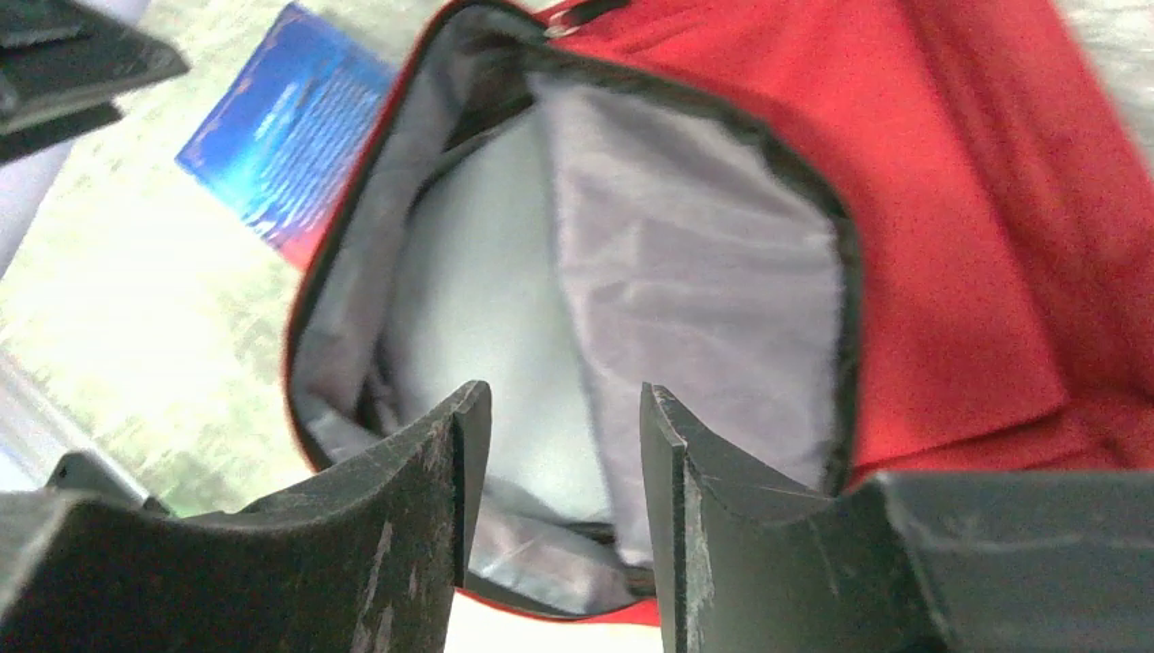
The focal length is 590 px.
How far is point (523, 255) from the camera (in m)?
0.360
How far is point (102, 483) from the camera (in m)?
0.457
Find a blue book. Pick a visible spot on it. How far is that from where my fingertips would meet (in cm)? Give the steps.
Where the fingertips would meet: pixel (564, 398), depth ≈ 14.9 cm
Blue book: pixel (274, 148), depth ≈ 41.2 cm
Ahead = object depth − fingertip depth = 41.2 − 14.9 = 26.3 cm
Right of the fingertips ≈ -21.5 cm
Down from the fingertips ≈ -14.2 cm
Distance = √(ahead² + right² + down²) = √(26.3² + (-21.5)² + (-14.2)²) = 36.8 cm
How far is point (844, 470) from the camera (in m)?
0.282
